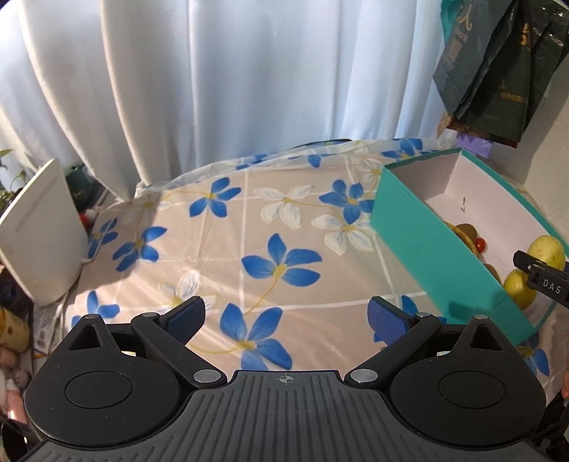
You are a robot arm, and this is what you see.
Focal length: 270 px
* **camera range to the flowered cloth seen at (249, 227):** 0.42 m
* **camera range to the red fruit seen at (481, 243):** 0.34 m
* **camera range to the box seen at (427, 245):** 0.30 m
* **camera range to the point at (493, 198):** 0.36 m
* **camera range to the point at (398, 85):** 0.52 m
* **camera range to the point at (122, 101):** 0.37 m
